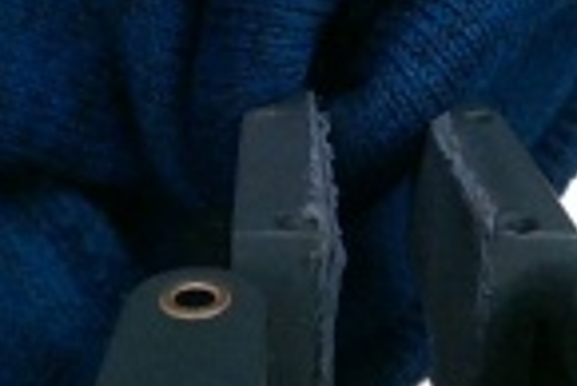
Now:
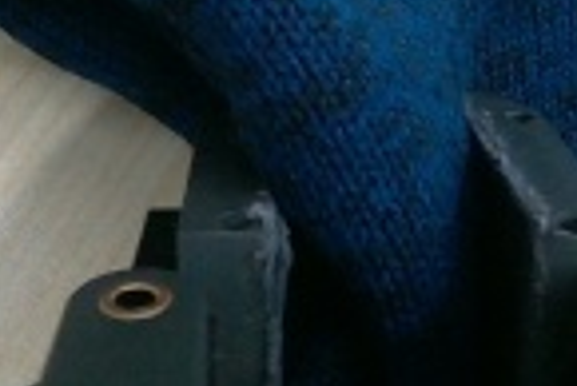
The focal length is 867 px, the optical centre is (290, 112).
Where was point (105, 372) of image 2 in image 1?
on the gripper
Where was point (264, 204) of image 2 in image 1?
on the gripper
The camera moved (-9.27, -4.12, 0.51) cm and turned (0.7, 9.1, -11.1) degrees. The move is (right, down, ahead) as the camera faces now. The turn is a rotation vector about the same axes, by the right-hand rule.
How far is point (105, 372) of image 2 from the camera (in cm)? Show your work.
Same point in image 1: it moves with the camera, so can't triangulate
Estimated depth: about 6.3 cm
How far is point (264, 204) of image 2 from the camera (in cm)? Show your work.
Same point in image 1: it moves with the camera, so can't triangulate
Estimated depth: about 8.1 cm
